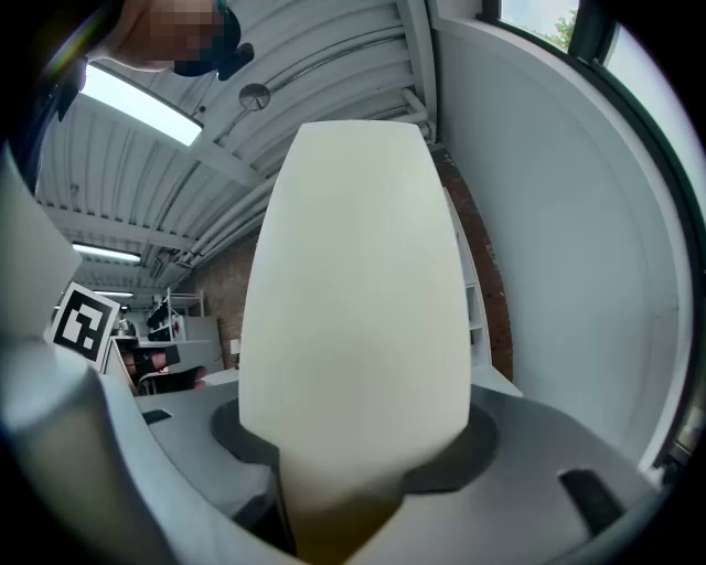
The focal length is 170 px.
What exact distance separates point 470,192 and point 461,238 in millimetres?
702

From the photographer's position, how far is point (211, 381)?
1.425 metres

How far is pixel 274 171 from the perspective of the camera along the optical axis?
1.677m

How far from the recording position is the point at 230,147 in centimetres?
114.0

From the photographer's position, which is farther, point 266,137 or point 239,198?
point 239,198

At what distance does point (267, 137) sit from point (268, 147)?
118 mm

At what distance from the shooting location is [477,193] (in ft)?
3.610

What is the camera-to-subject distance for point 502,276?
1.042m

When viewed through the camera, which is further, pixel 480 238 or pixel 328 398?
pixel 480 238

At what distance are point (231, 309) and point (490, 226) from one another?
3.146 meters

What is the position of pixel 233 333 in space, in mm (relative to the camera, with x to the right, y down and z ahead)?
(-1707, 729, 2032)

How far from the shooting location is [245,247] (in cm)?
208.6

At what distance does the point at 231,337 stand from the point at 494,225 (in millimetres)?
3274

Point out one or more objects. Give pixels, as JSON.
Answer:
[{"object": "board", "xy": [359, 298]}]

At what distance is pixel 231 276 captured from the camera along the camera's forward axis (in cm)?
215.0

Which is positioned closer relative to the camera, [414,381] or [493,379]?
[414,381]

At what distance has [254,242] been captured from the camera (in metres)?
2.021

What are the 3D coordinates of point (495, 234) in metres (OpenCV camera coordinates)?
(1.099, -0.372, 1.019)
